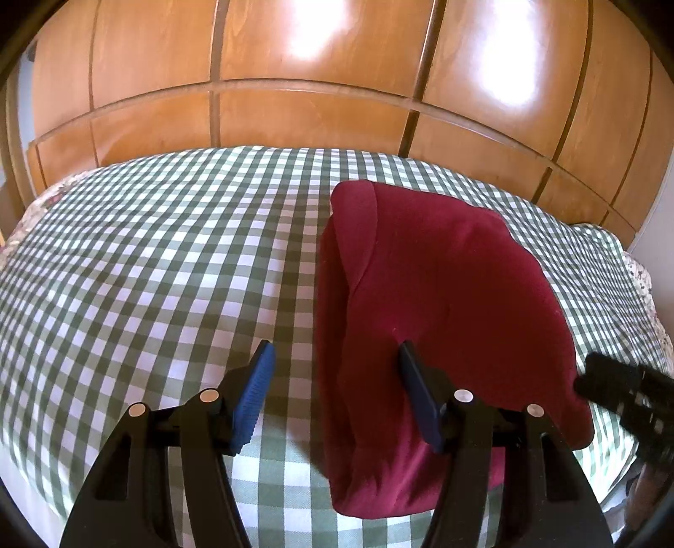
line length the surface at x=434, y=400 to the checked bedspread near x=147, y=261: 27.3 cm.
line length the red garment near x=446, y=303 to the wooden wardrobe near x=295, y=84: 45.9 cm.
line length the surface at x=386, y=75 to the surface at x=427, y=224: 36.6 cm.
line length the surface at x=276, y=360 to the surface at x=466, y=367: 12.5 cm.
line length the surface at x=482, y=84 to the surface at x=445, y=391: 56.1 cm.
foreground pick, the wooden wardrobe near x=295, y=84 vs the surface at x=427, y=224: The surface at x=427, y=224.
